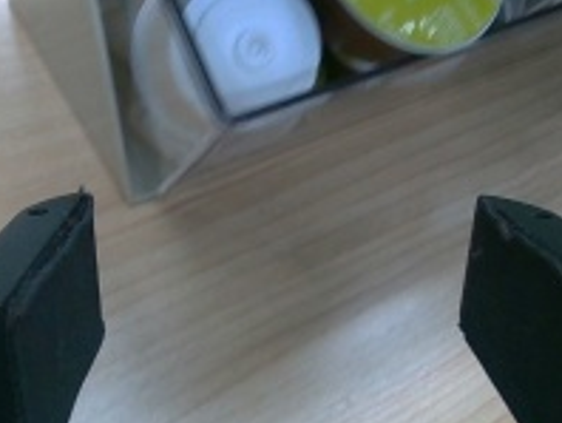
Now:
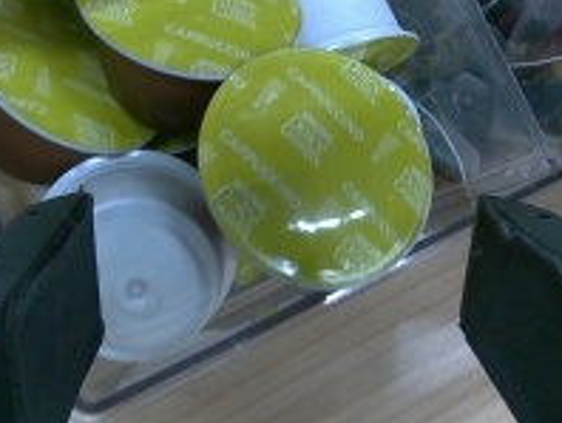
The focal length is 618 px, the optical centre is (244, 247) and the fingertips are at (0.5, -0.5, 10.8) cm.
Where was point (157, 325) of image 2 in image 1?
[273, 69]
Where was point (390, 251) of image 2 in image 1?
[470, 28]
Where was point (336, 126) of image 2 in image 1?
out of view
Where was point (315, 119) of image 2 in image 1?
out of view
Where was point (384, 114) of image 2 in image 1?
out of view
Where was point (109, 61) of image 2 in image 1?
out of view
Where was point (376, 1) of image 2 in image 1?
out of view
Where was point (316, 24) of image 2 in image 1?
out of view
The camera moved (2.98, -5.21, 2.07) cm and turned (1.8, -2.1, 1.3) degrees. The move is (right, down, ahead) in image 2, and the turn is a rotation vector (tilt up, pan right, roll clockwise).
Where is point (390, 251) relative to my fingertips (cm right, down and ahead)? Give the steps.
Match in image 1: (470, 28)
Lens distortion: small
With the camera's turn undone = (470, 28) rotated by (-1.8, 2.1, -1.3) degrees = (489, 41)
Shift in y = 41 - 251 = -210 px
Pixels from centre = 41 - 247 = -206 px
Depth = (focal length · move down - pixels from centre · move ahead) / shift = (618 · (-5.21) - (-206) · 2.07) / (-210) = (-3219.78 - (-426.42)) / (-210) = -2793.36 / (-210) = 13.3 cm
Right of the camera = (x - centre x) · depth / focal length = (390 - 244) · 13.3 / 618 = 3.1 cm
Down from the camera = (y - centre y) · depth / focal length = (251 - 247) · 13.3 / 618 = 0.1 cm
From the fingertips = (right, down, depth) - fingertips = (3.1, 0.1, 13.3) - (0.5, -0.5, 10.8) = (2.6, 0.6, 2.5) cm
Between the fingers? no
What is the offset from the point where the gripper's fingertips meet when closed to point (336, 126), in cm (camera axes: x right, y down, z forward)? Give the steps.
Match in image 1: out of view, so can't triangulate
Depth by eye ≈ 13.3 cm
Right of the camera = (x - centre x) · depth / focal length = (336 - 244) · 13.3 / 618 = 2.0 cm
Down from the camera = (y - centre y) · depth / focal length = (126 - 247) · 13.3 / 618 = -2.6 cm
From the fingertips = (right, down, depth) - fingertips = (2.0, -2.6, 13.3) - (0.5, -0.5, 10.8) = (1.5, -2.1, 2.5) cm
Between the fingers? no
